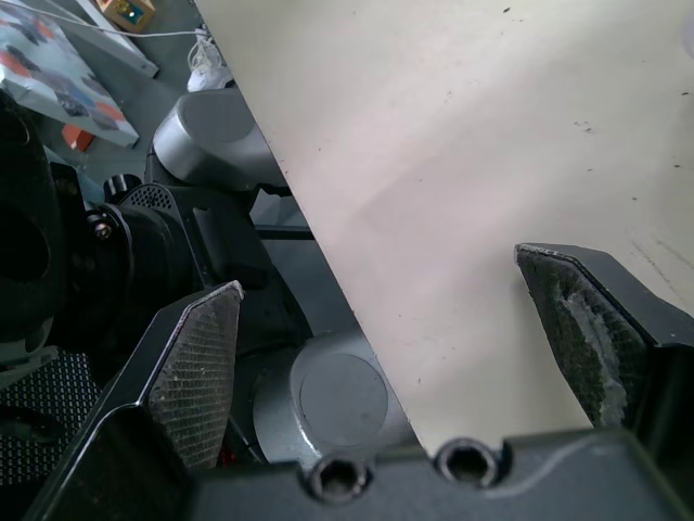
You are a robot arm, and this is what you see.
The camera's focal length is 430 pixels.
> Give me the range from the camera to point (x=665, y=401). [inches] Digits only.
2.4
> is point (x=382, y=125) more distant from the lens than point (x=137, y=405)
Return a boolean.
true
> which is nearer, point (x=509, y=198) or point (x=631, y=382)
point (x=631, y=382)
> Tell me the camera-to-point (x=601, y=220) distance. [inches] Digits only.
4.0
